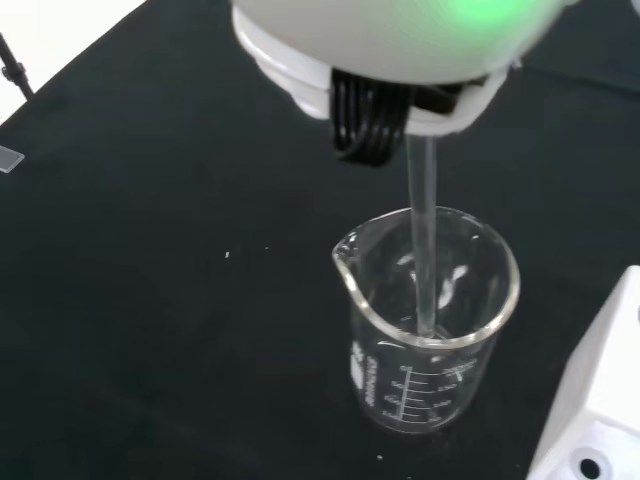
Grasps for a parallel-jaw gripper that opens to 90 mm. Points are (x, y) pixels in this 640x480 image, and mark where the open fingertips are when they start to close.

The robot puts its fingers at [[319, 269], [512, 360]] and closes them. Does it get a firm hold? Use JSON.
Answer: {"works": true}

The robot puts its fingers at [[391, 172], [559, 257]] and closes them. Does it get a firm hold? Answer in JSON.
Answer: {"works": false, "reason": "misses"}

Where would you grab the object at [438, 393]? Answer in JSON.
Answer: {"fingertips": [[313, 289], [525, 323]]}

